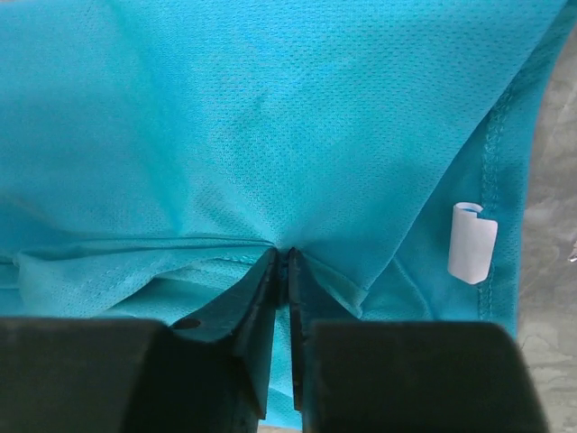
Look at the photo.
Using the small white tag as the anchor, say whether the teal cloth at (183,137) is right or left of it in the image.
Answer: Left.
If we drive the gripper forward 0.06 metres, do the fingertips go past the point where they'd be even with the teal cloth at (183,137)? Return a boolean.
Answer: True
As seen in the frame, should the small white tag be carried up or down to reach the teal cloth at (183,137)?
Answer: Up.
